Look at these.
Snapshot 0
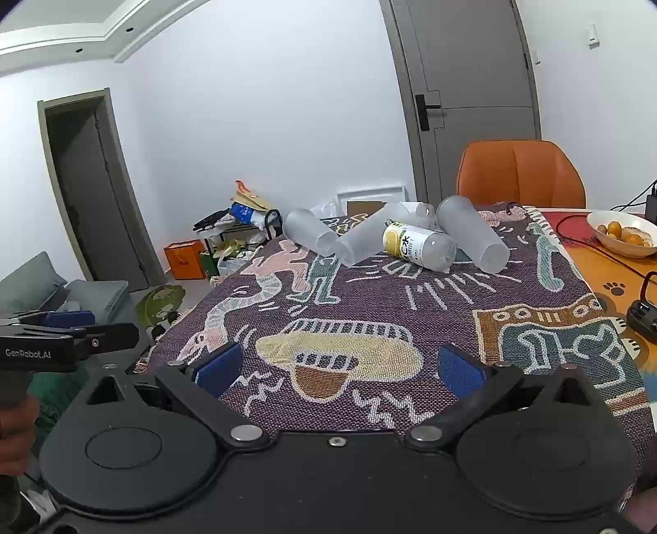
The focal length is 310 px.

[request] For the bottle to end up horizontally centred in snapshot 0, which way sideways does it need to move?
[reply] Left
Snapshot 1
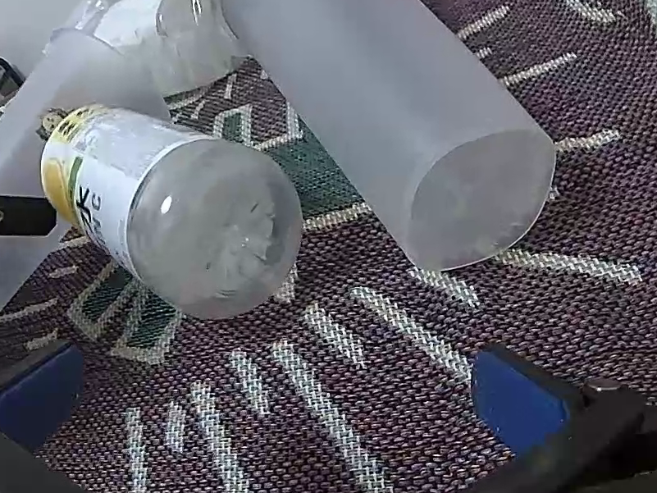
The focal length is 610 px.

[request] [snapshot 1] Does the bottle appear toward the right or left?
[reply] Left
